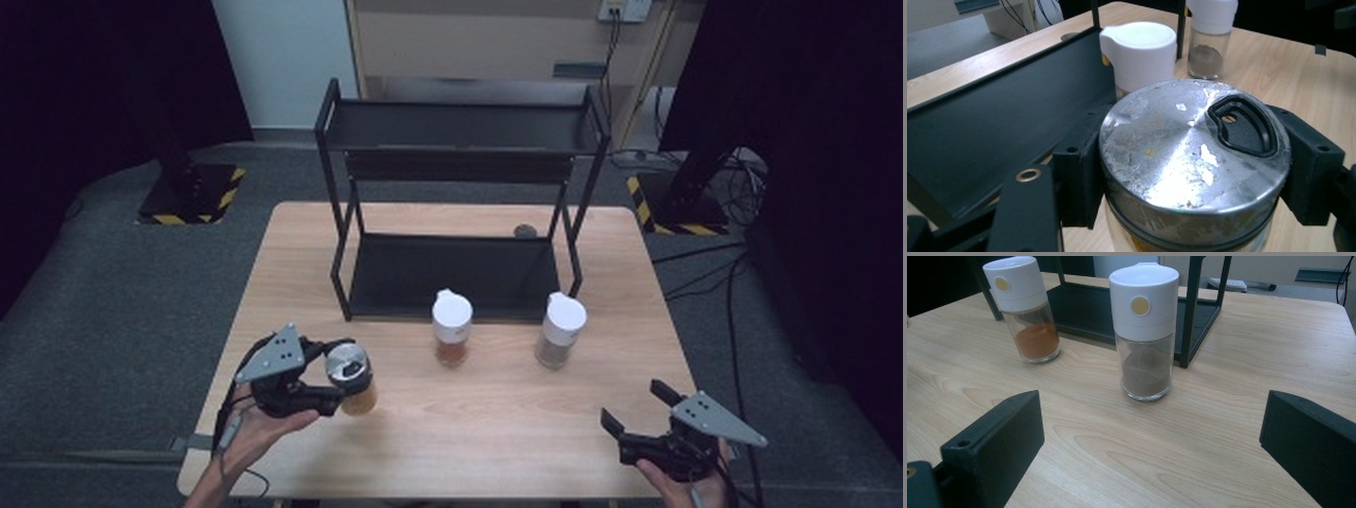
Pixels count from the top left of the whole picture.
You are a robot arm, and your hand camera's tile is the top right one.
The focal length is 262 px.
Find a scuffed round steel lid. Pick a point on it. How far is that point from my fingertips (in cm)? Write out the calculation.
Where the fingertips would meet: pixel (1179, 125), depth ≈ 11.4 cm
Scuffed round steel lid: pixel (1192, 149), depth ≈ 7.4 cm
Ahead = object depth - fingertip depth = 7.4 - 11.4 = -4.0 cm
Right of the fingertips ≈ 0.0 cm
Down from the fingertips ≈ 0.4 cm
Total distance = √(ahead² + right² + down²) = √((-4.0)² + 0.0² + 0.4²) = 4.0 cm
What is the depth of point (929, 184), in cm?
25.3
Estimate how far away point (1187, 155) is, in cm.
7.3
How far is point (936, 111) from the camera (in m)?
0.337
